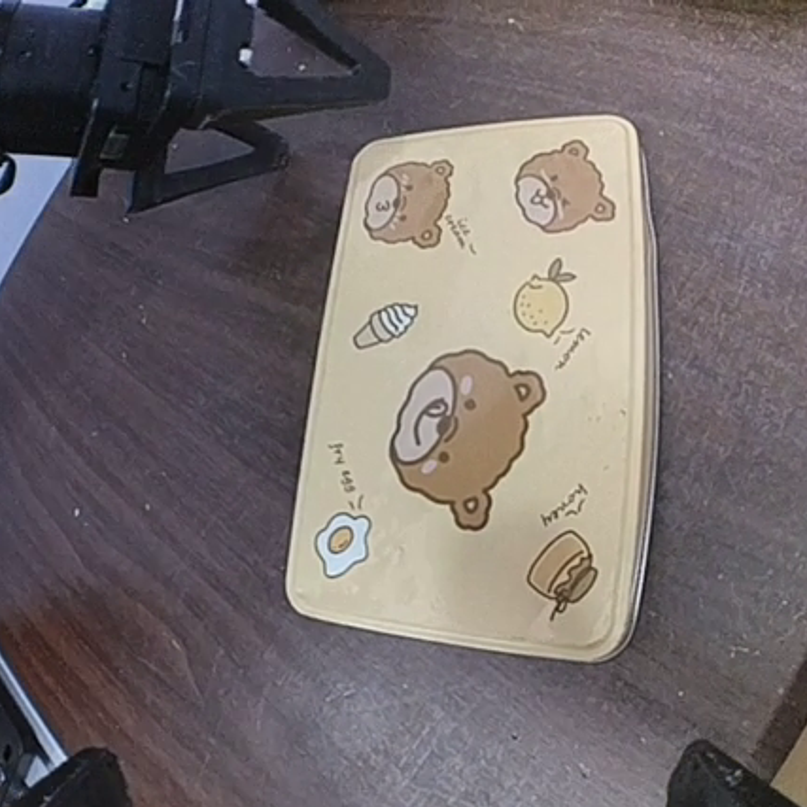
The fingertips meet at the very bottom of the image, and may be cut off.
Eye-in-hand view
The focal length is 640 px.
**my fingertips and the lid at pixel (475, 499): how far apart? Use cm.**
11.4 cm

